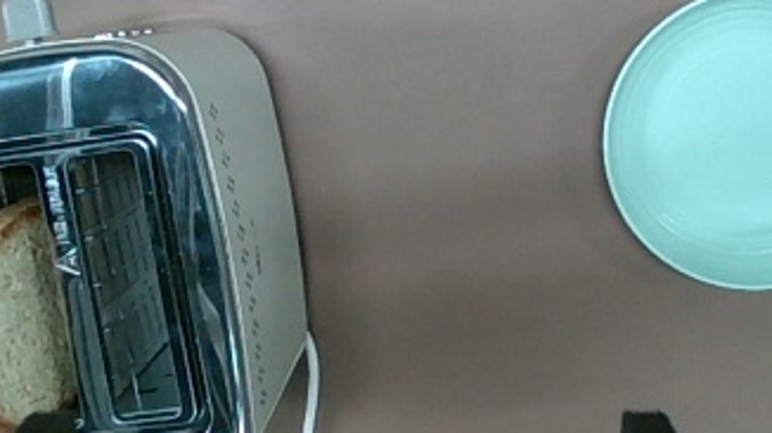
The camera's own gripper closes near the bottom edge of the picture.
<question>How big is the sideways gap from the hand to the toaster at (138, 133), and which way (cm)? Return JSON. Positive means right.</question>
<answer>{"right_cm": -12.4}</answer>
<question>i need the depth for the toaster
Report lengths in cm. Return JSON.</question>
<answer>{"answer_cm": 44.7}</answer>
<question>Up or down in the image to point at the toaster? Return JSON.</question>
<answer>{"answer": "up"}</answer>
